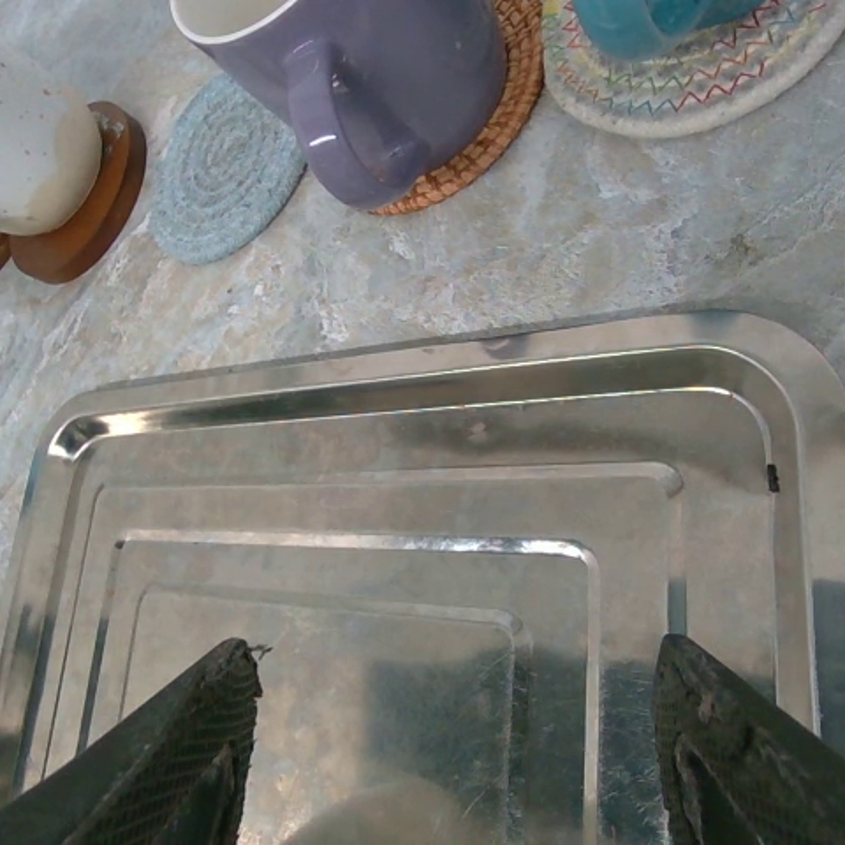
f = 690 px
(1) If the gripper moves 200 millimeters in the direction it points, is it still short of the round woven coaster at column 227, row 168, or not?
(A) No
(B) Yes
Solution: B
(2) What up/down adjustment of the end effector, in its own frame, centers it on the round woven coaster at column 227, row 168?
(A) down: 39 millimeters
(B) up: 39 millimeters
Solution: B
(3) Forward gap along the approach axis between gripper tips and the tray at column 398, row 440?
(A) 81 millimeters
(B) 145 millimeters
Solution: B
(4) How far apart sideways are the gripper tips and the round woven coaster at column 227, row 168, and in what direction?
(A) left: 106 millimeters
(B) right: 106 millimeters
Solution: A
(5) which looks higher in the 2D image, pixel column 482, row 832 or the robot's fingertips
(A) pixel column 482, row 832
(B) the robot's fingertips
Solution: B
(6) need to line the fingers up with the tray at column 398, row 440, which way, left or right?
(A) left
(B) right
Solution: A
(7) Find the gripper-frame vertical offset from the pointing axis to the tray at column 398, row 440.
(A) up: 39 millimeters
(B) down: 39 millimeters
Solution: B
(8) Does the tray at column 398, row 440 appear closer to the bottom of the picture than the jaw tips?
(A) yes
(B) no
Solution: B
